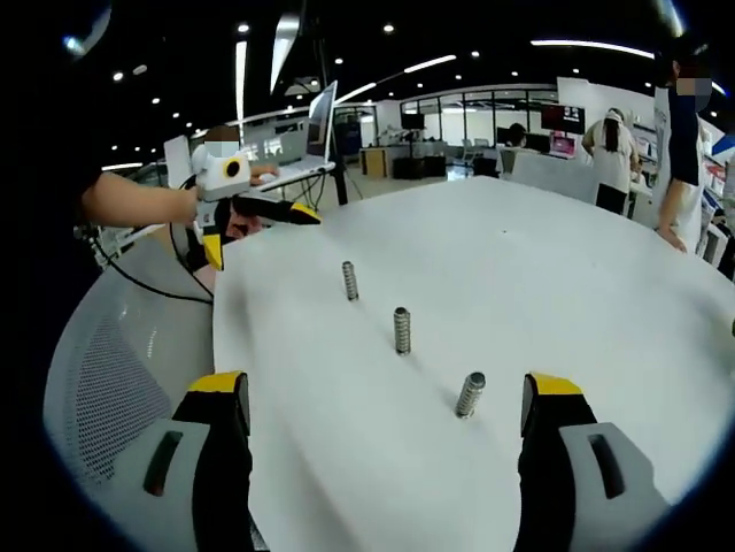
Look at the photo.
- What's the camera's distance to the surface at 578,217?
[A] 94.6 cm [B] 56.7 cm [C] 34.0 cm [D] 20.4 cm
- B
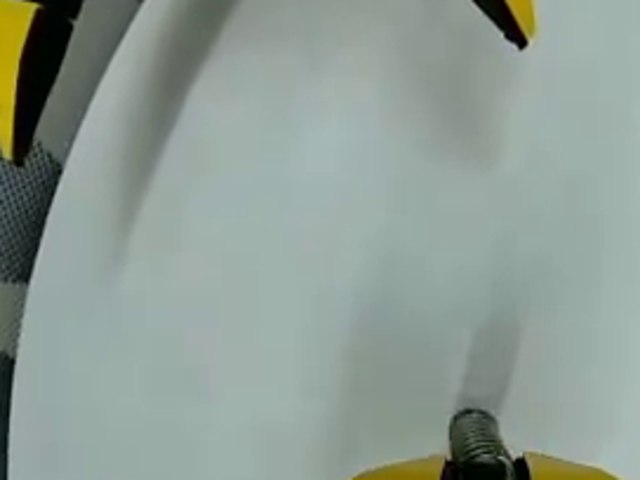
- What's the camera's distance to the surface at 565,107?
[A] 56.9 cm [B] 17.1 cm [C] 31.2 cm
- B
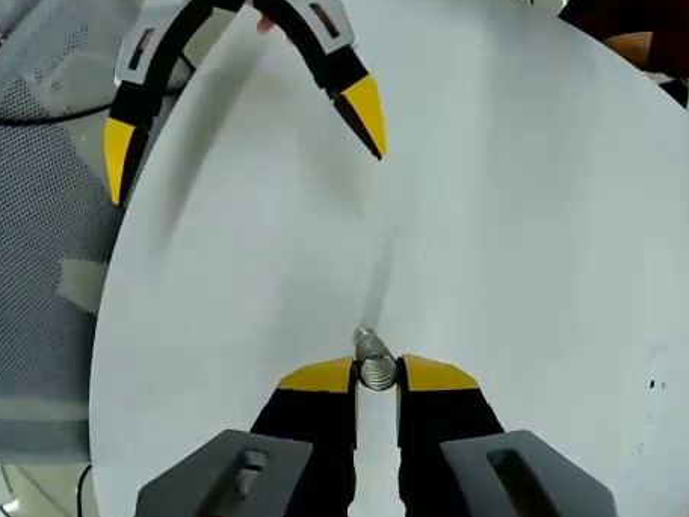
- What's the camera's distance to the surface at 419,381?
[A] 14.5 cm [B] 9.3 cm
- B
